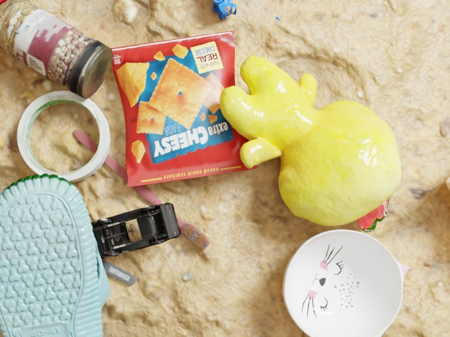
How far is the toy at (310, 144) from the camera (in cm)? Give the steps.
Opposite edges: (222, 92), (389, 198)
Physical span parallel to the image plane ≈ 19.2 cm
Apparent span = √((389 − 222)² + (198 − 92)²) = 198 px
Focal length ≈ 610 px
Depth = focal length × physical span / apparent span = 610 × 19.2 / 198 = 59.2 cm
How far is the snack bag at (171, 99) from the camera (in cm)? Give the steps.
Opposite edges: (171, 40), (189, 178)
Physical span parallel to the image plane ≈ 14.2 cm
Apparent span = √((189 − 171)² + (178 − 40)²) = 139 px
Depth = focal length × physical span / apparent span = 610 × 14.2 / 139 = 62.3 cm
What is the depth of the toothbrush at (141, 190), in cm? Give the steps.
Opposite edges: (73, 131), (207, 246)
Physical span parallel to the image plane ≈ 18.4 cm
Apparent span = √((207 − 73)² + (246 − 131)²) = 177 px
Depth = focal length × physical span / apparent span = 610 × 18.4 / 177 = 63.4 cm
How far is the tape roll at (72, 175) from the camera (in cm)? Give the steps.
Opposite edges: (16, 136), (110, 136)
Physical span parallel to the image plane ≈ 9.7 cm
Apparent span = 110 − 16 = 94 px
Depth = focal length × physical span / apparent span = 610 × 9.7 / 94 = 62.9 cm
